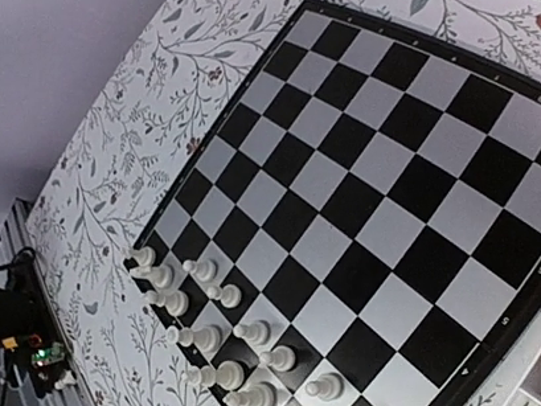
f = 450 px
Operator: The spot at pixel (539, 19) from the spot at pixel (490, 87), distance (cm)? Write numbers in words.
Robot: Eight centimetres.
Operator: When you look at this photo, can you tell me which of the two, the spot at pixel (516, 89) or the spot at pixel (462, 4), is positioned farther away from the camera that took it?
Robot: The spot at pixel (462, 4).
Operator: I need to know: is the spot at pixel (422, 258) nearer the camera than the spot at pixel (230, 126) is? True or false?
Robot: True.
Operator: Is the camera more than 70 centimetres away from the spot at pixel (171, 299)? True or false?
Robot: False.
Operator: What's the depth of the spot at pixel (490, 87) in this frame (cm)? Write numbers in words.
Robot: Twenty-four centimetres.
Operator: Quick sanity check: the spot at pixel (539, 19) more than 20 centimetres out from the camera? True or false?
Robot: True.
